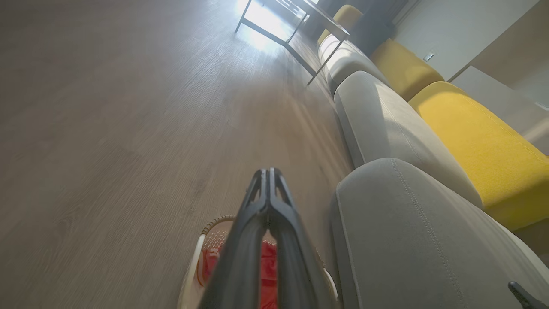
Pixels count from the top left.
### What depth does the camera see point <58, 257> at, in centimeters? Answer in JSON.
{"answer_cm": 35.8}

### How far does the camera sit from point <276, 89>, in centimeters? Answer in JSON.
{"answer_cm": 136.4}

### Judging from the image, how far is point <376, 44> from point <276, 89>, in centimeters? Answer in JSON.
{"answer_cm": 209.8}

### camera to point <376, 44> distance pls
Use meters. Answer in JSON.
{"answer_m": 2.684}

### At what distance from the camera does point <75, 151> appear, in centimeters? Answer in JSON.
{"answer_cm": 49.8}

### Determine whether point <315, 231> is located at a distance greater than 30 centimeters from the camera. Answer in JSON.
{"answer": true}

